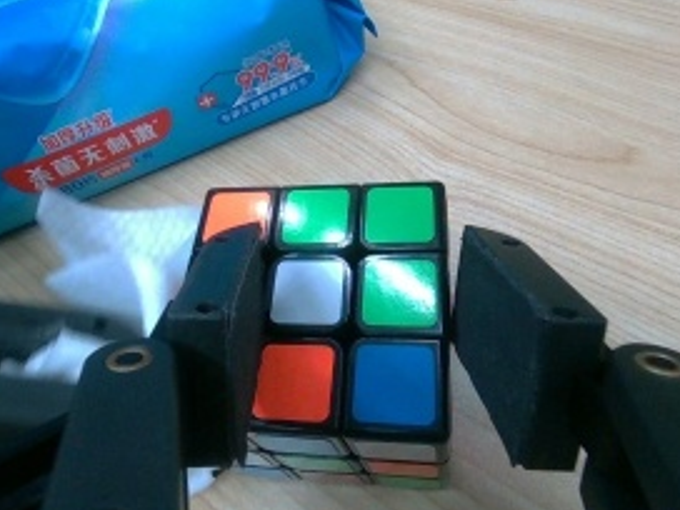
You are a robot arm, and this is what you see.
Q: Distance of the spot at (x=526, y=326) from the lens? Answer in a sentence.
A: The estimated depth of the spot at (x=526, y=326) from the camera is 7.6 cm.
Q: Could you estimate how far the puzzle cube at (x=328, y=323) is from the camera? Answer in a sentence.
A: The puzzle cube at (x=328, y=323) lies at roughly 9.3 cm from the camera.
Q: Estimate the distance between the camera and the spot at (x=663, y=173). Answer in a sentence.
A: The camera sees the spot at (x=663, y=173) at a depth of 17.8 cm.
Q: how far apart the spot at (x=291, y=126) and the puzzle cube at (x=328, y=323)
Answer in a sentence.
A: The distance of the spot at (x=291, y=126) from the puzzle cube at (x=328, y=323) is about 13.7 cm.
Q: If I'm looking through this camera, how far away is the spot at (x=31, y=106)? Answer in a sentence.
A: The distance from the camera to the spot at (x=31, y=106) comes out to 16.4 cm.
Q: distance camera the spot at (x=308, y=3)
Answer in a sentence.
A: Seen from the camera, the spot at (x=308, y=3) lies at a depth of 17.8 cm.
